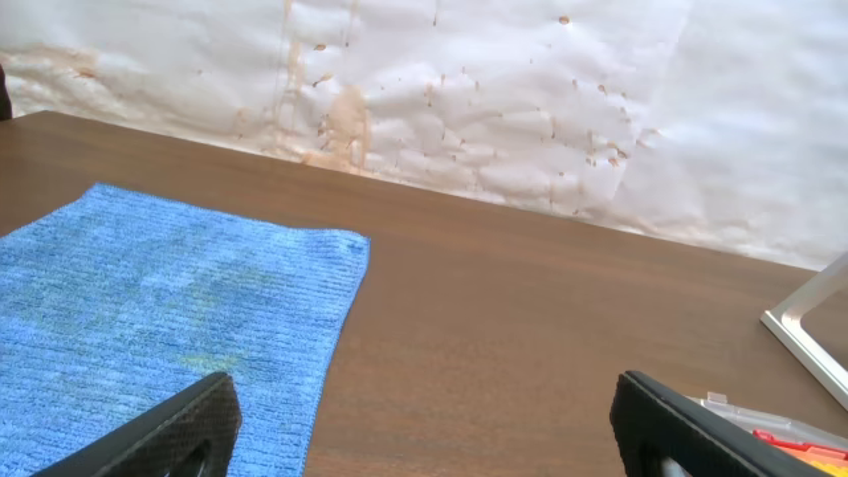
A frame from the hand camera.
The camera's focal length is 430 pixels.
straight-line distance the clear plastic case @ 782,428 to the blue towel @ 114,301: 53.1 cm
